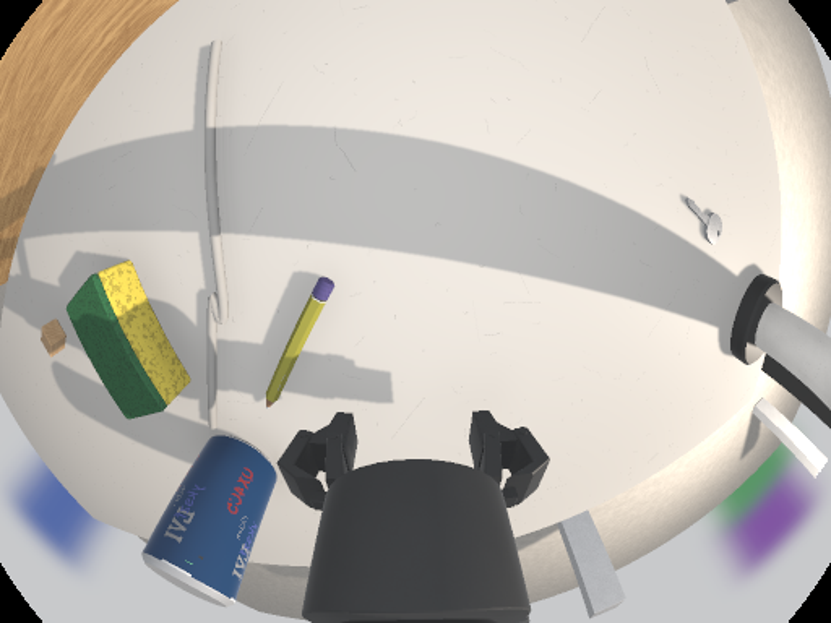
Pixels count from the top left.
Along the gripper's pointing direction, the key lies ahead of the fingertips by 1.0 inches.
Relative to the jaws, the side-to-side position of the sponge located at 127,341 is 6.8 inches left.
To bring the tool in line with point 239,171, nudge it left.
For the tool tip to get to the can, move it 4.8 inches left, 1.9 inches down and 2.0 inches back.
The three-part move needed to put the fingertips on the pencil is 2.3 inches left, 1.8 inches up and 0.7 inches forward.
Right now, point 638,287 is 6.3 inches from the gripper tips.
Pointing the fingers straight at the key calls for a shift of 8.0 inches right and 4.8 inches up.
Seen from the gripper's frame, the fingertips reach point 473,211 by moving 1.1 inches right, 4.2 inches up and 1.1 inches forward.
